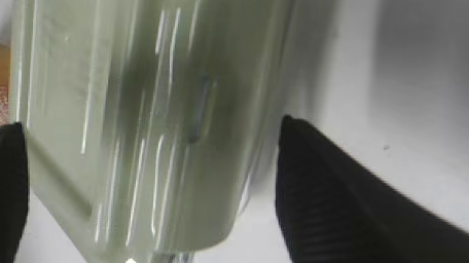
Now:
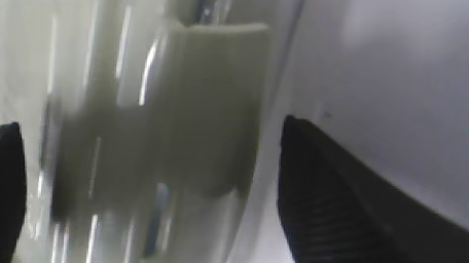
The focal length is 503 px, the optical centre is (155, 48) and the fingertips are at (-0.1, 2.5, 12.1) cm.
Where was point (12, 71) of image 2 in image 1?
[59, 8]
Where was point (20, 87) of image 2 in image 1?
[65, 22]
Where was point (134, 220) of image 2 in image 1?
[181, 110]
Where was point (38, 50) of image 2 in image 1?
out of view
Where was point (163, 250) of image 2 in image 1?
[205, 134]
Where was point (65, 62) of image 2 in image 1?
out of view
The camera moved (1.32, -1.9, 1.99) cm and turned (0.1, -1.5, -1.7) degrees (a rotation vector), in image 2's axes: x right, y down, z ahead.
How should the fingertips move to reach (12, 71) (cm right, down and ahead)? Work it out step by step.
In image 1: (59, 8)
Lens distortion: small
Corrected for the turn = (59, 8) rotated by (-0.1, 1.5, 1.7) degrees = (74, 6)
Shift in y = 6 − 71 = -65 px
Pixels from centre = 6 − 48 = -42 px
Depth = (focal length × move down − pixels from centre × move ahead) ÷ shift = (503 × (-1.9) − (-42) × 1.99) ÷ (-65) = (-955.7 − (-83.58)) ÷ (-65) = -872.12 ÷ (-65) = 13.4 cm
Right of the camera = (x − centre x) × depth ÷ focal length = (12 − 155) × 13.4 ÷ 503 = -3.8 cm
Down from the camera = (y − centre y) × depth ÷ focal length = (71 − 48) × 13.4 ÷ 503 = 0.6 cm
Offset = (right, down, depth) − fingertips = (-3.8, 0.6, 13.4) − (-0.1, 2.5, 12.1) = (-3.7, -1.9, 1.3) cm
If I closed now, would that point be between the fingertips? no
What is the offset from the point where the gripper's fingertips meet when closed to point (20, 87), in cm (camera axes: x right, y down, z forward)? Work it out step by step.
In image 1: (65, 22)
Lens distortion: small
Corrected for the turn = (65, 22) rotated by (-0.1, 1.5, 1.7) degrees = (79, 21)
Shift in y = 21 − 87 = -66 px
Pixels from centre = 21 − 48 = -27 px
Depth = (focal length × move down − pixels from centre × move ahead) ÷ shift = (503 × (-1.9) − (-27) × 1.99) ÷ (-66) = (-955.7 − (-53.73)) ÷ (-66) = -901.97 ÷ (-66) = 13.7 cm
Right of the camera = (x − centre x) × depth ÷ focal length = (20 − 155) × 13.7 ÷ 503 = -3.7 cm
Down from the camera = (y − centre y) × depth ÷ focal length = (87 − 48) × 13.7 ÷ 503 = 1.1 cm
Offset = (right, down, depth) − fingertips = (-3.7, 1.1, 13.7) − (-0.1, 2.5, 12.1) = (-3.6, -1.4, 1.6) cm
If I closed now, would that point be between the fingertips? no
